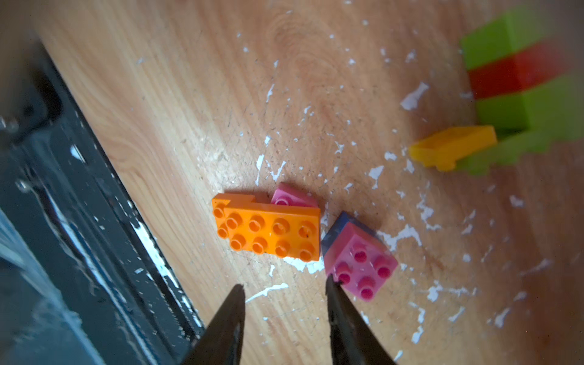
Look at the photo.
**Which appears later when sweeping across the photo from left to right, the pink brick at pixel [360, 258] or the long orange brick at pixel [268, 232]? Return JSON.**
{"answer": "the pink brick"}

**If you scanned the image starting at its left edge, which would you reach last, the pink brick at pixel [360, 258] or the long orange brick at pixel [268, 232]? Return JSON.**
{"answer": "the pink brick"}

